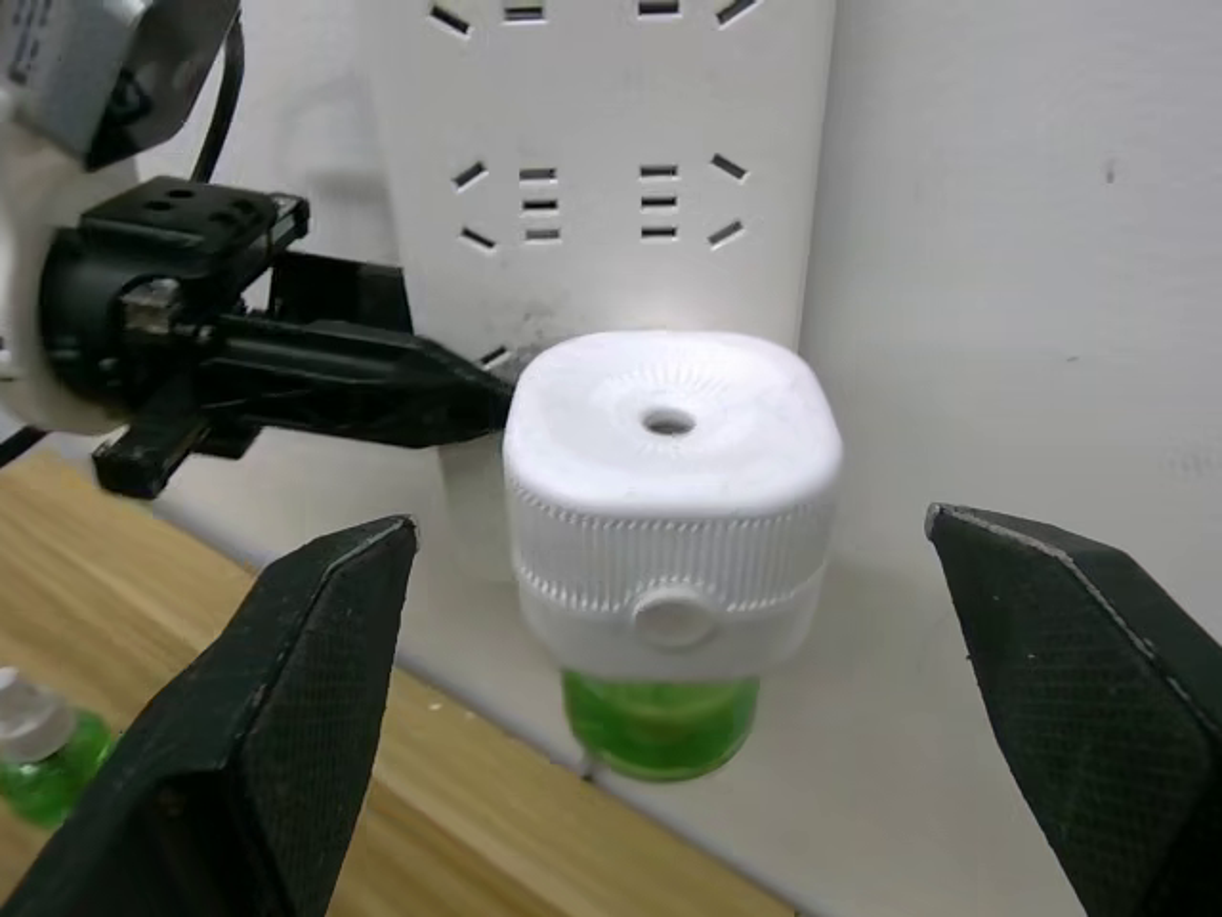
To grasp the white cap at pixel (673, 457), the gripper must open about 2 in.
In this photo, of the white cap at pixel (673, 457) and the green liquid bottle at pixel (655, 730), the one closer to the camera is the white cap.
